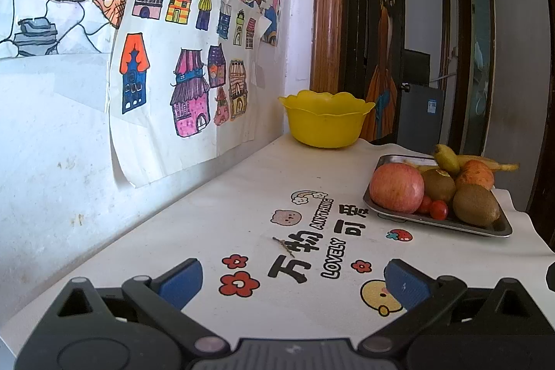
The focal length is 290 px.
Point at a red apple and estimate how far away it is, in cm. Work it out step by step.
Pixel: (396, 187)
Edges: (390, 210), (404, 163)
Apparent span = √((404 − 390)² + (210 − 163)²) = 49 px
Real span ≈ 5.8 cm
Distance = focal length × real span / apparent span = 290 × 5.8 / 49 = 34.3 cm
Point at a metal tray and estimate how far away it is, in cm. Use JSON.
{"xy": [484, 229], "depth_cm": 30.5}
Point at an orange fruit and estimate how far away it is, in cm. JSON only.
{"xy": [474, 173], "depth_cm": 35.0}
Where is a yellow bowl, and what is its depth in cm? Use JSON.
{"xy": [326, 116], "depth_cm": 56.6}
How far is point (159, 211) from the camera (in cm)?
31.2
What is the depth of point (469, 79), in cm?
204.7
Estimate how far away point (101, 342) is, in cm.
4.9
